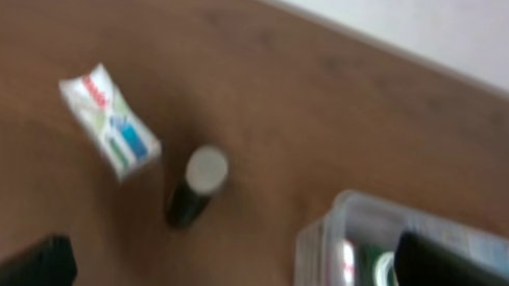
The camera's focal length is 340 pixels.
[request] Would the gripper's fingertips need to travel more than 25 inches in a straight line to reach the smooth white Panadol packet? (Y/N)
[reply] N
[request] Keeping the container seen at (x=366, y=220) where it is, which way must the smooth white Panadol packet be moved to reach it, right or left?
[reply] right
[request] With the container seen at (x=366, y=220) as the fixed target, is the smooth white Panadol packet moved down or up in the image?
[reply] down
